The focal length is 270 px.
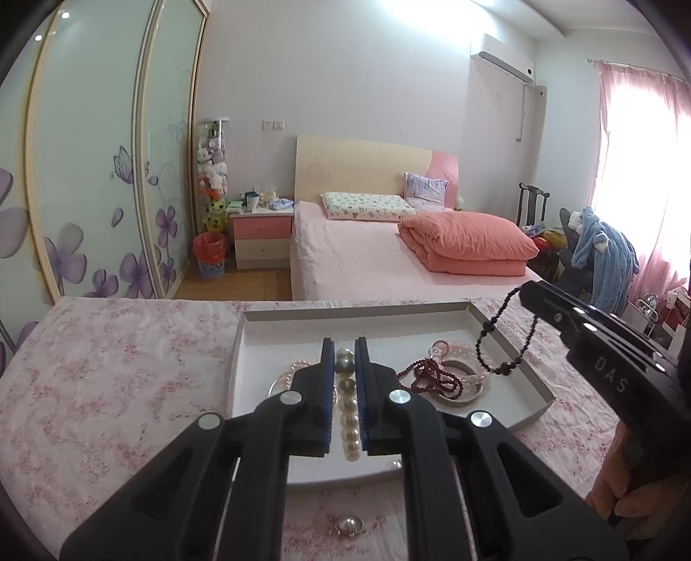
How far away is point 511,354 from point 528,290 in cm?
19.5

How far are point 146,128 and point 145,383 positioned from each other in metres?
1.518

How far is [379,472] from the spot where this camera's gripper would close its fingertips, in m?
0.106

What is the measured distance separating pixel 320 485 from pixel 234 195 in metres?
2.249

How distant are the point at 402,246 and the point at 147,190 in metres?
1.537

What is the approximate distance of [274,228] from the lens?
1.867 m

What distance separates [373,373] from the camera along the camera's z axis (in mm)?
93

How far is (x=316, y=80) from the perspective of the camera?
5.547ft

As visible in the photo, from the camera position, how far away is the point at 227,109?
5.422 ft

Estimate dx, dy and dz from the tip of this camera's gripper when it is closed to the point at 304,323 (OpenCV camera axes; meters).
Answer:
(-0.050, 0.017, 0.195)

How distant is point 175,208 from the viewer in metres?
1.590

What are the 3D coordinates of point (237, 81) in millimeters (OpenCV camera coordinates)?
(-863, -1609, 1548)

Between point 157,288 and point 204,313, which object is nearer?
point 204,313

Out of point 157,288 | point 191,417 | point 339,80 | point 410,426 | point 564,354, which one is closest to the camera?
point 410,426

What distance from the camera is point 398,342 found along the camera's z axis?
0.331 metres

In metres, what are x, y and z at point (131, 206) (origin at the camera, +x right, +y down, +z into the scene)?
(-1.124, -0.395, 1.017)

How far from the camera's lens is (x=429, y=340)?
0.339 meters

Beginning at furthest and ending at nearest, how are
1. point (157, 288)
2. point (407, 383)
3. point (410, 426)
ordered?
point (157, 288), point (407, 383), point (410, 426)

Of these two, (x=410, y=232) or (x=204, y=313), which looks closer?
(x=204, y=313)

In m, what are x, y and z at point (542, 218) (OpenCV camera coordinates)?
(2.070, -0.664, 2.158)

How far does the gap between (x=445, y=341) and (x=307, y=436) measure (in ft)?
0.944

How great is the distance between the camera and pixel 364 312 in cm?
34.2

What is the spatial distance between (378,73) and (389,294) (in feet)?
6.426

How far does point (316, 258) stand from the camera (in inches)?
49.48

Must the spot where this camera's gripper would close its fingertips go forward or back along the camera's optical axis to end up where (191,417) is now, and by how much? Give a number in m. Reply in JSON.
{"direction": "forward", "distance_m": 0.070}

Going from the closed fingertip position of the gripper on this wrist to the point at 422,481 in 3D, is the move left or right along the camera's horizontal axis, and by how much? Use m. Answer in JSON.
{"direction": "right", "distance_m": 0.017}

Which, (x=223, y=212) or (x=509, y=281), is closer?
(x=509, y=281)
